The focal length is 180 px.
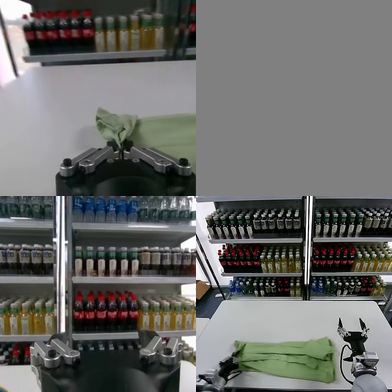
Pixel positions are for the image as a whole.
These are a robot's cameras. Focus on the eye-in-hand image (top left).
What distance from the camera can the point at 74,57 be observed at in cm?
110.5

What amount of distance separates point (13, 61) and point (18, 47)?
73.3cm

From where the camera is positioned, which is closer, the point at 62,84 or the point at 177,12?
the point at 62,84

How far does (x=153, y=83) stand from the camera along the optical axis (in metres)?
0.428

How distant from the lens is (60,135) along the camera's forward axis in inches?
10.82

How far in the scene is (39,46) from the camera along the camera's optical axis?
1.130m

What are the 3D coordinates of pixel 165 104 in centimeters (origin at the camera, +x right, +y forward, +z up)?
(13.4, 33.8, -1.2)

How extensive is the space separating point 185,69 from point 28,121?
1.438 ft

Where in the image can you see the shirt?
(116, 125)

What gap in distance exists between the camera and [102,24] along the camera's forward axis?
107.0 centimetres

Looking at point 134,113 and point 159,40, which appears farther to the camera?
point 159,40

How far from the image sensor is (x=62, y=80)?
0.486m

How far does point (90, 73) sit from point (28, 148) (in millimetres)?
314

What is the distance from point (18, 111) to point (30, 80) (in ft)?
0.560

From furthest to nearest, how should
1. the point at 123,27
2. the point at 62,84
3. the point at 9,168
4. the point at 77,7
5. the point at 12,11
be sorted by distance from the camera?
the point at 12,11 → the point at 77,7 → the point at 123,27 → the point at 62,84 → the point at 9,168

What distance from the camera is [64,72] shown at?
0.540 metres

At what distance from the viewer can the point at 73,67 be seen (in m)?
0.584

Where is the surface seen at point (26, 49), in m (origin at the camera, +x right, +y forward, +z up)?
(-0.458, 1.158, 0.308)
